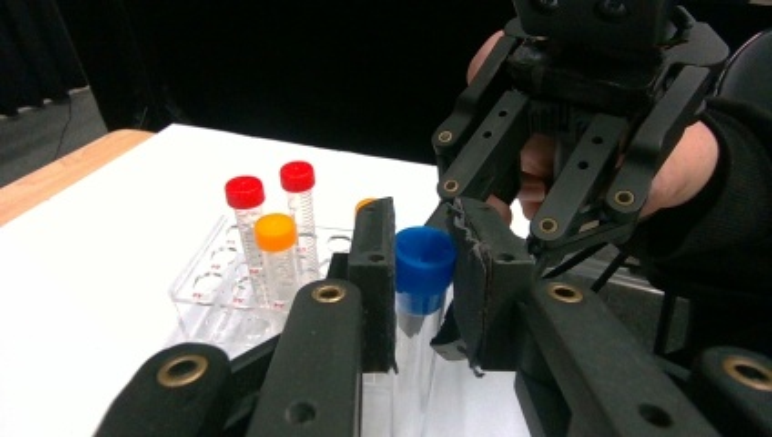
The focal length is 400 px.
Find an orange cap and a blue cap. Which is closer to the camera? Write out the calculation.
Orange cap: at (274, 224), depth ≈ 20.6 cm
Blue cap: at (425, 243), depth ≈ 9.5 cm
Compare the depths: 9.5 < 20.6
Closer: blue cap
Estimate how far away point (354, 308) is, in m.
0.066
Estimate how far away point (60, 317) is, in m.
0.296
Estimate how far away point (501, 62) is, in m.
0.153
